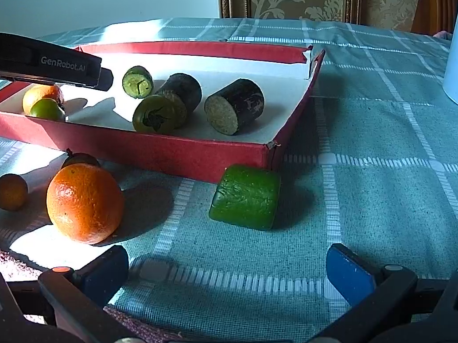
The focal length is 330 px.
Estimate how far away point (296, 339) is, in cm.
12.3
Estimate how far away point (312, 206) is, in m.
0.19
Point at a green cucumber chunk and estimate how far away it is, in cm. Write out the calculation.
Pixel: (247, 193)
Endpoints: (216, 189), (277, 203)
Apparent size = sqrt((277 - 216)^2 + (203 - 189)^2) = 63 px
Real size ≈ 3.1 cm
Depth = focal length * real size / apparent size = 330 * 3.1 / 63 = 16.2 cm
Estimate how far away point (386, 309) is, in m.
0.07
